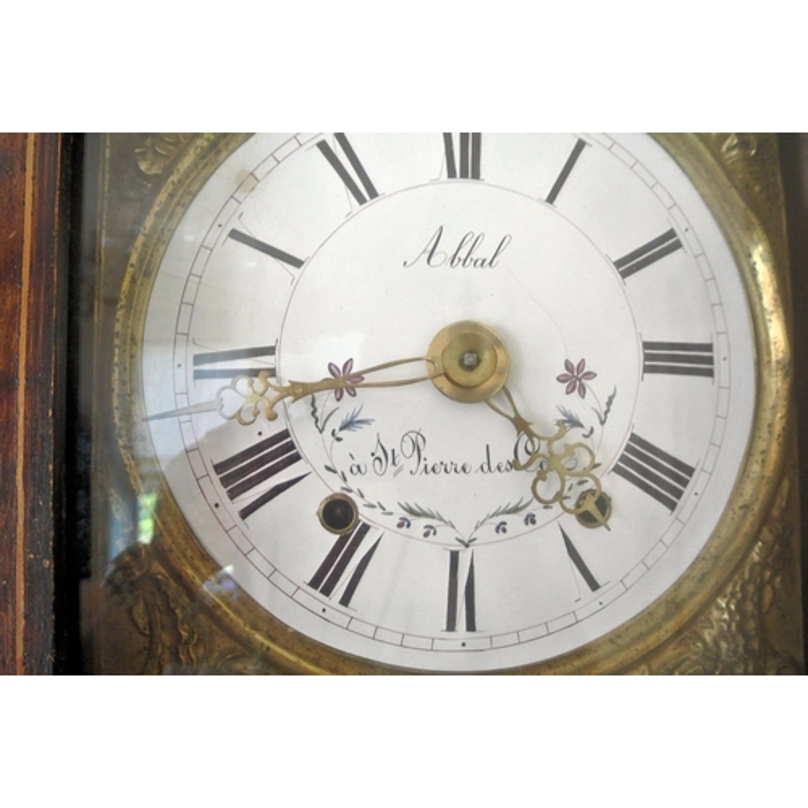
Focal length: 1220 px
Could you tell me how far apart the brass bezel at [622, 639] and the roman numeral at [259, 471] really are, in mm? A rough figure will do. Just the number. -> 151
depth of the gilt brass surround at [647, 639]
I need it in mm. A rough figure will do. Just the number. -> 462
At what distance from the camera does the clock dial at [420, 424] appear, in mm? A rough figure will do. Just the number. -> 462
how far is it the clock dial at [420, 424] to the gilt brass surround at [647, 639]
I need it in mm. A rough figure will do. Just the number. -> 118
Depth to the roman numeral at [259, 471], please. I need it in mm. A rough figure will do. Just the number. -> 461
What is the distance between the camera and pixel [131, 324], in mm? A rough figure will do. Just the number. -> 458
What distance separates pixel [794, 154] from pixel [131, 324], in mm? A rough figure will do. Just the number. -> 259
